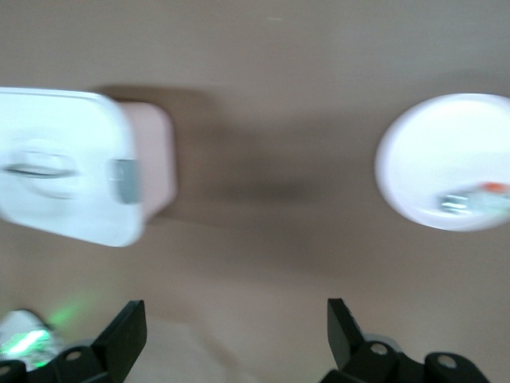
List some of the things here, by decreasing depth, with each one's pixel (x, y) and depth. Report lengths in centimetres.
white plastic container: [91, 167]; 44.9 cm
white round plate: [441, 146]; 41.5 cm

